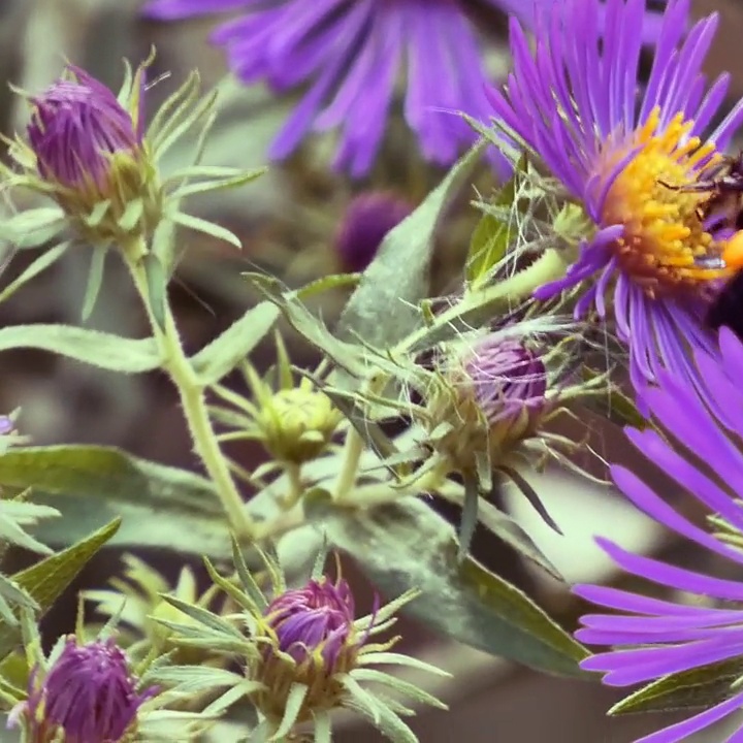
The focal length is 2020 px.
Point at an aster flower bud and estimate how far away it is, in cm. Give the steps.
Location: (94, 158)
Opposite edges: (57, 81), (132, 234)
Size in the image = sqrt((132 - 57)**2 + (234 - 81)**2) = 170 px
Physical size ~ 1.1 cm
Depth = focal length * physical size / size in the image = 2020 * 1.1 / 170 = 13.1 cm
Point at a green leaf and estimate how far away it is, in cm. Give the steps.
Location: (453, 586)
Opposite edges: (334, 515), (590, 676)
Size in the image = sqrt((590 - 334)**2 + (676 - 515)**2) = 302 px
Physical size ~ 2.1 cm
Depth = focal length * physical size / size in the image = 2020 * 2.1 / 302 = 14.0 cm
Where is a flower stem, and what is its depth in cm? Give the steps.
Location: (193, 408)
Opposite edges: (135, 262), (246, 540)
Size in the image = sqrt((246 - 135)**2 + (540 - 262)**2) = 299 px
Physical size ~ 2.1 cm
Depth = focal length * physical size / size in the image = 2020 * 2.1 / 299 = 14.2 cm
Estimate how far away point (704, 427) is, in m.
0.125
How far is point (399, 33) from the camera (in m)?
0.196
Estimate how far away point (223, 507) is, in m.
0.148
